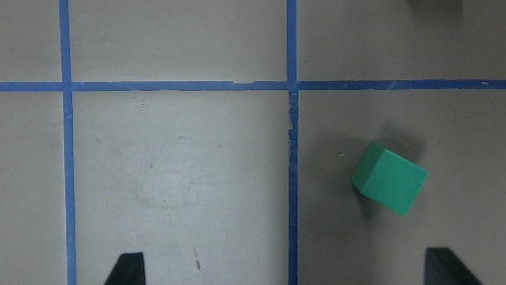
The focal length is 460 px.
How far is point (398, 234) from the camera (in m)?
0.49
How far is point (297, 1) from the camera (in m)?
0.48
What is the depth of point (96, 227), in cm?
49.6
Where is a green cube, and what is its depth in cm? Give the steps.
Pixel: (386, 178)
Opposite edges: (359, 163), (417, 194)
Apparent size = √((417 − 359)² + (194 − 163)²) = 66 px
Actual size ≈ 6.3 cm
Depth = focal length × actual size / apparent size = 460 × 6.3 / 66 = 43.9 cm
